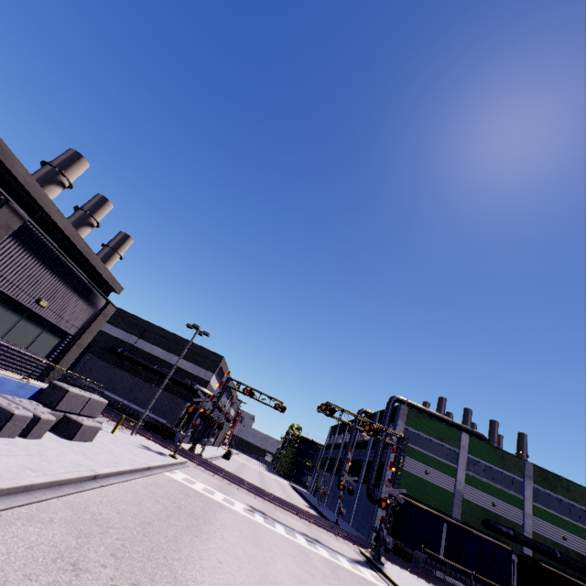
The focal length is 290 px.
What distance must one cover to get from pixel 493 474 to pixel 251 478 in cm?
2998

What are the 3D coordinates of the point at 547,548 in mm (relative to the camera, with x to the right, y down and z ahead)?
(26774, 26967, 30875)

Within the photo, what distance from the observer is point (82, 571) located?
5.68 metres

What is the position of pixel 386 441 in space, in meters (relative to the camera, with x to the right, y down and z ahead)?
(8.19, 12.98, 25.56)

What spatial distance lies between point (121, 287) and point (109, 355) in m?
12.7

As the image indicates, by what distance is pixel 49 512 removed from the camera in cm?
718

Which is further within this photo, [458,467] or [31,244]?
[458,467]

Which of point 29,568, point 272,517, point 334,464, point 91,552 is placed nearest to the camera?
point 29,568

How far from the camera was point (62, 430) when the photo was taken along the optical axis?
43.4 ft

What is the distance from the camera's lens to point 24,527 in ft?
20.1

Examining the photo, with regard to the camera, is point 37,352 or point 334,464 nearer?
point 37,352

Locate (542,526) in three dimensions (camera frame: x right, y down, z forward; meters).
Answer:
(28.21, 26.45, 33.12)

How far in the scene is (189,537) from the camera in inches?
389

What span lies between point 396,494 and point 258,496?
11096mm

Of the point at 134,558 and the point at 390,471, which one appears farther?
the point at 390,471

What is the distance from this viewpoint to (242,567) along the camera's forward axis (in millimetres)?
9523

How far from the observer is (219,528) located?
1220 cm

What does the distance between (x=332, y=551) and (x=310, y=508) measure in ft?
74.1

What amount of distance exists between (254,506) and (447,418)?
2901cm

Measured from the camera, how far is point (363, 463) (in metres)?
41.8

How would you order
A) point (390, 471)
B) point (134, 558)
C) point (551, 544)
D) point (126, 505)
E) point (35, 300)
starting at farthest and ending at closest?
point (551, 544) > point (390, 471) > point (35, 300) > point (126, 505) > point (134, 558)

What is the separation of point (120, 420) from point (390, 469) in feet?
68.5

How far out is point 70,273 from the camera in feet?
45.9
